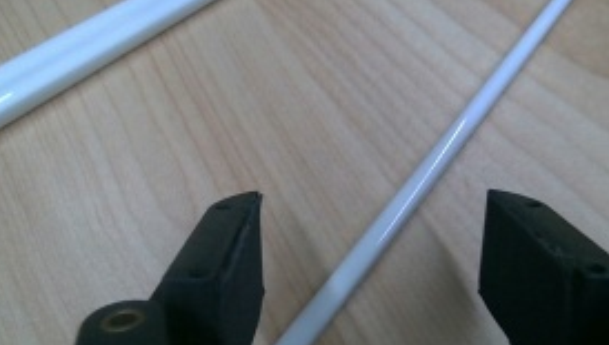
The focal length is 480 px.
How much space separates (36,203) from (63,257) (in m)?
0.016

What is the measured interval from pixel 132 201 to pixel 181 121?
24mm

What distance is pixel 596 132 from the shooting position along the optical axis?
0.404 ft

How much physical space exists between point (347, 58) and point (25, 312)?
0.336 feet

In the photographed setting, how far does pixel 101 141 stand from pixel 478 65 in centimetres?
10.3

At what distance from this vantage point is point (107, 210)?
0.123 metres

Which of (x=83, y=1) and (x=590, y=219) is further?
(x=83, y=1)

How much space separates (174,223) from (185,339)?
5.7 centimetres

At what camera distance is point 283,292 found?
0.114 metres

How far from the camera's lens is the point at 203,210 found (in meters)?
0.122

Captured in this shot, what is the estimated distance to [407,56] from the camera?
13.4 cm

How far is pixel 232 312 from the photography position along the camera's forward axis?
7.1 cm

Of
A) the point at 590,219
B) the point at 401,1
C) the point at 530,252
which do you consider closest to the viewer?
the point at 530,252

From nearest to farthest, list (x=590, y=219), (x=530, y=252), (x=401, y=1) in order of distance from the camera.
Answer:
(x=530, y=252), (x=590, y=219), (x=401, y=1)

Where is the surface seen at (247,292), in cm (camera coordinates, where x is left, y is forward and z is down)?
(0.9, 8.0, 2.0)

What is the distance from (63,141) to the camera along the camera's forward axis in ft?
0.427

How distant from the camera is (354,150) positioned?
0.125m

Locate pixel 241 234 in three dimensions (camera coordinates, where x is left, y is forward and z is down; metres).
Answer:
(0.010, 0.080, 0.010)

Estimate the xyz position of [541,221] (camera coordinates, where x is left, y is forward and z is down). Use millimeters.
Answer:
(-40, 78, 8)

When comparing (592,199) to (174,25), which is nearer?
(592,199)

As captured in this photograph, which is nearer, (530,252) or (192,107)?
(530,252)

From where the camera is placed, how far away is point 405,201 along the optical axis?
0.119 meters

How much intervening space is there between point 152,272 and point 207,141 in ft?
0.117
